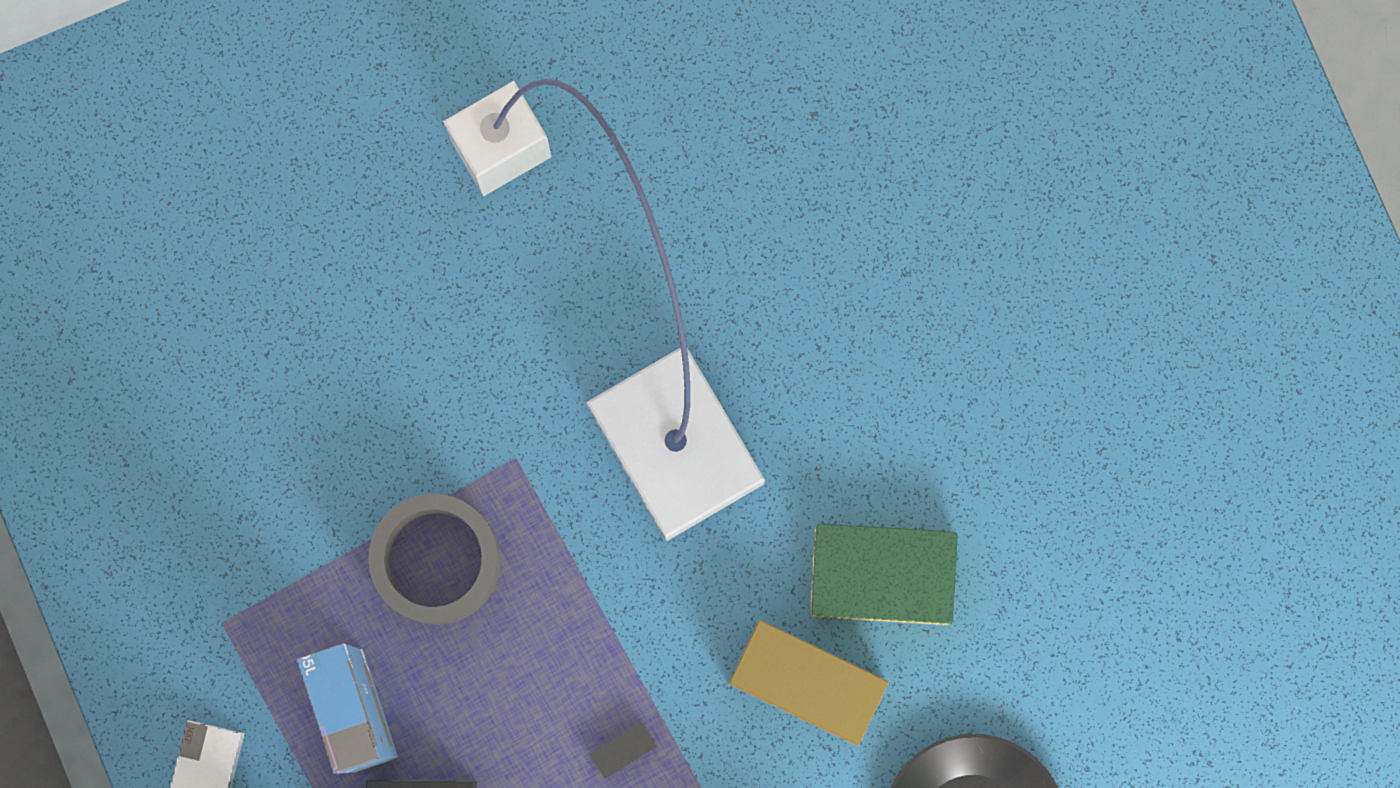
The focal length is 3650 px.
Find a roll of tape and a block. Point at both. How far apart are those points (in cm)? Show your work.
Roll of tape: pixel (396, 525), depth ≈ 283.8 cm
Block: pixel (623, 750), depth ≈ 285.2 cm
Offset in the image plane ≈ 24.9 cm
Depth offset = 285.2 − 283.8 = 1.4 cm
Straight-line distance = √(offset in the image plane² + depth offset²) = √(24.9² + 1.4²) = 24.9 cm
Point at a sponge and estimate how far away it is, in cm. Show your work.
Position in the image: (884, 574)
Opposite edges: (813, 569), (955, 578)
Span in the image = √((955 − 813)² + (578 − 569)²) = 142 px
Real span ≈ 11.1 cm
Distance from the camera = focal length × real span ÷ span in the image = 3650 × 11.1 ÷ 142 = 285.3 cm
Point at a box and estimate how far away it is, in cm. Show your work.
Position in the image: (347, 708)
Opposite edges: (327, 648), (366, 767)
Span in the image = √((366 − 327)² + (767 − 648)²) = 125 px
Real span ≈ 9.2 cm
Distance from the camera = focal length × real span ÷ span in the image = 3650 × 9.2 ÷ 125 = 268.6 cm
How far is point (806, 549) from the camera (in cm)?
288.6
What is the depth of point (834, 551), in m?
2.85
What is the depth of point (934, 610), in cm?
284.9
